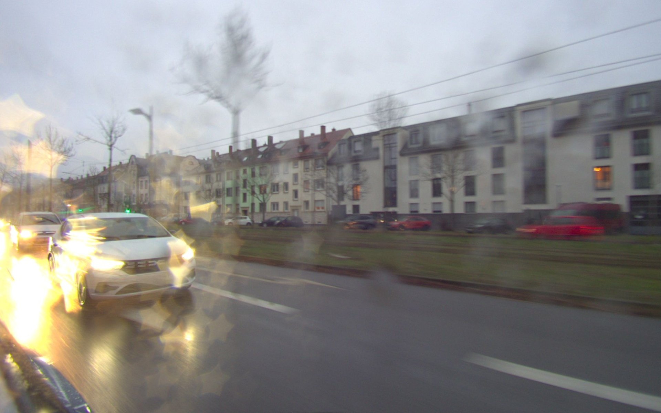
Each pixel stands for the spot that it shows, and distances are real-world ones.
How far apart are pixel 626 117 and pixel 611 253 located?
27.4m

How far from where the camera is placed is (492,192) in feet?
121

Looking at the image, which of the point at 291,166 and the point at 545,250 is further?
the point at 291,166

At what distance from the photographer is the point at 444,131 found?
40787 millimetres

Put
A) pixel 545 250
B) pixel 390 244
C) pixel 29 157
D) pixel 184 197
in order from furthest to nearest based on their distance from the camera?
1. pixel 184 197
2. pixel 29 157
3. pixel 390 244
4. pixel 545 250

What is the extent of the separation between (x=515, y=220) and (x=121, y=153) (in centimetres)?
3547

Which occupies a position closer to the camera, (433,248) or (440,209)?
(433,248)

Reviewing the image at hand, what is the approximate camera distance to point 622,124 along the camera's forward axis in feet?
97.9

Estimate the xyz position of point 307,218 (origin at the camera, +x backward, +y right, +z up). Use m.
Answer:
(-53.41, -2.73, -1.90)

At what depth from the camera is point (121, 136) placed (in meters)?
21.0

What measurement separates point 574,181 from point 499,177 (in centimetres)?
652

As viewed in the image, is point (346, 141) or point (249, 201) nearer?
point (346, 141)

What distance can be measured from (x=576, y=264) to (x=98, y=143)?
78.1 feet

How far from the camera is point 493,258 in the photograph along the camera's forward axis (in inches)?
365

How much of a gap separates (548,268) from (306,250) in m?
6.87

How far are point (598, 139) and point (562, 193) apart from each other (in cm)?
546

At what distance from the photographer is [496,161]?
121 feet

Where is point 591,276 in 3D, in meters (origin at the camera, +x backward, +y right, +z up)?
(-6.49, 5.03, -1.30)

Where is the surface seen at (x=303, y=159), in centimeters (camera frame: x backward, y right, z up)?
(-5433, -345, 701)

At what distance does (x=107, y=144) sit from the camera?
21.2m

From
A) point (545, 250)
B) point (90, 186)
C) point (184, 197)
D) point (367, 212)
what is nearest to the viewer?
point (545, 250)

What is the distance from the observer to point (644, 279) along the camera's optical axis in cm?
640

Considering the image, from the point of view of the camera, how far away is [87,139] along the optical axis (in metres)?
20.2
